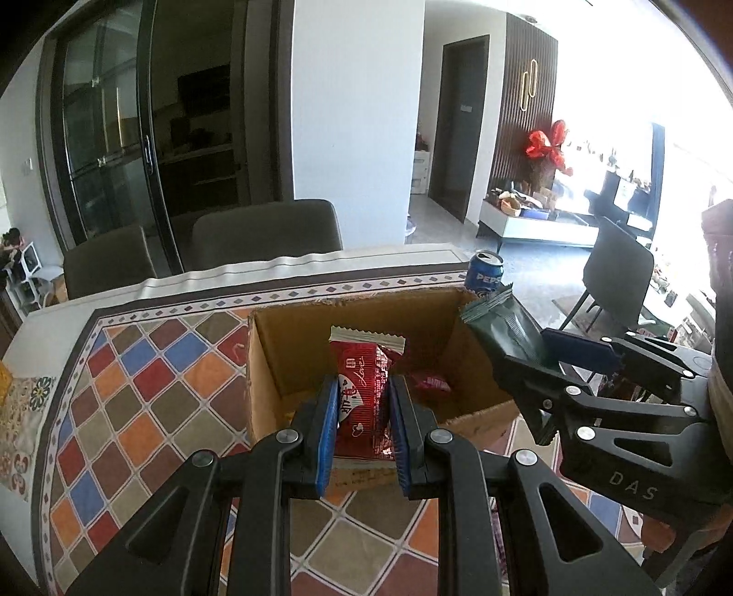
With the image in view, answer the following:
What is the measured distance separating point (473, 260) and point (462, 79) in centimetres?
316.6

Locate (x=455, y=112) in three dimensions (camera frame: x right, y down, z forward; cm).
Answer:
(106.3, -231.2, 254.1)

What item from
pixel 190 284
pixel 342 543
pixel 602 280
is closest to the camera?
pixel 342 543

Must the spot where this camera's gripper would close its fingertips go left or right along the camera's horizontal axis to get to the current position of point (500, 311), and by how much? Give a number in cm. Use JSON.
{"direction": "right", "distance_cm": 7.9}

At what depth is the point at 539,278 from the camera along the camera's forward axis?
78.67 inches

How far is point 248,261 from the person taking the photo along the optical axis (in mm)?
623

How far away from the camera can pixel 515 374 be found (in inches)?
4.84

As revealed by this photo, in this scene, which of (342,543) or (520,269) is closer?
(342,543)

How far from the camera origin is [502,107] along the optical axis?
170.2 cm

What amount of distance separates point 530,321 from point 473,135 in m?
3.05

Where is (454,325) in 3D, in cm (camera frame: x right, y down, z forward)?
(11.1, 1.7, 33.1)

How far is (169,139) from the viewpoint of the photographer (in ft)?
7.48

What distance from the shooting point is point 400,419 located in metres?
0.09

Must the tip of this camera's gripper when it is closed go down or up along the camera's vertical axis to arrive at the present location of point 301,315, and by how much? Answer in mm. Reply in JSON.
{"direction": "up", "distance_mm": 32}

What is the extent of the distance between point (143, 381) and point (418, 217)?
2.90 m

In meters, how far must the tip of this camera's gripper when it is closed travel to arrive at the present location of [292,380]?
0.22

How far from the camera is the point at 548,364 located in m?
0.14

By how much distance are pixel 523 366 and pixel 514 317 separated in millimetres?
40

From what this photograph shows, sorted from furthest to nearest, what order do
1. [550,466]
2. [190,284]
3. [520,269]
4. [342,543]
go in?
[520,269] > [190,284] > [550,466] > [342,543]

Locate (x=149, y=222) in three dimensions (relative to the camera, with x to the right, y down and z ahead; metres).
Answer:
(-1.200, -0.499, 1.184)

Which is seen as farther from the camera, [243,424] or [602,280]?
[602,280]

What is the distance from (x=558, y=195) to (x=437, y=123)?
5.407 feet

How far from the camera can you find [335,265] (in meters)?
0.61

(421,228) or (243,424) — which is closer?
(243,424)

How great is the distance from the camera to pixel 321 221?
64.8cm

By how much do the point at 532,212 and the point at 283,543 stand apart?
2589mm

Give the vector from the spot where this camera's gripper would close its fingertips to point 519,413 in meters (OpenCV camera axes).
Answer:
(0.139, 0.056, 0.082)
